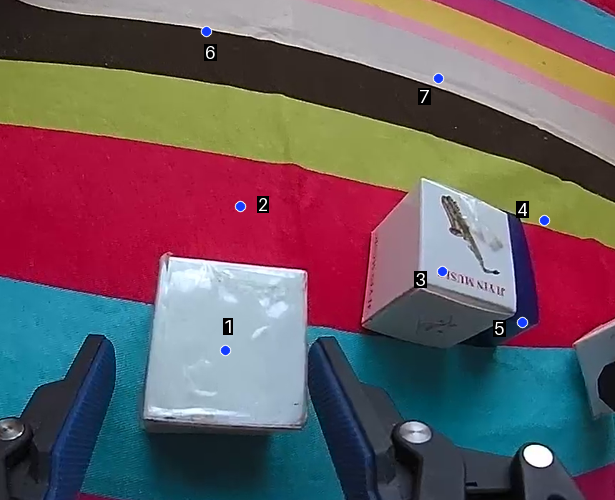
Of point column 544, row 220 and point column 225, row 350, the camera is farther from point column 544, row 220.
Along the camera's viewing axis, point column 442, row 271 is 13 cm out.
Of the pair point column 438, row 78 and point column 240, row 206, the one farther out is point column 438, row 78.
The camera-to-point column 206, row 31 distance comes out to 21 cm.
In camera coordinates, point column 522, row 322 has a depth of 15 cm.
